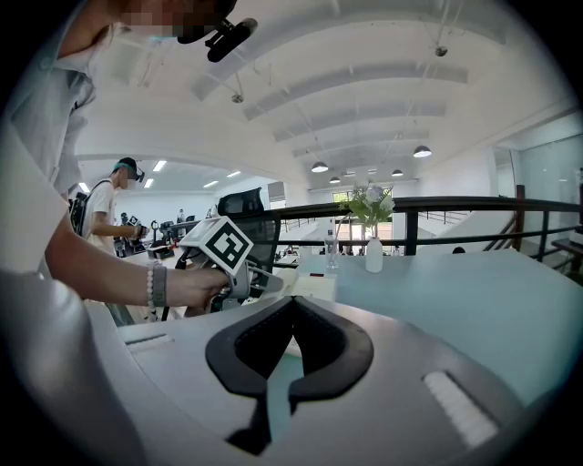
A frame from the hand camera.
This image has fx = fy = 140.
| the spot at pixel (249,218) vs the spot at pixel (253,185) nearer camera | the spot at pixel (249,218) |
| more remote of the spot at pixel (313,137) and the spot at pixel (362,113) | the spot at pixel (313,137) |
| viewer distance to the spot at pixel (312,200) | 6.66 m |
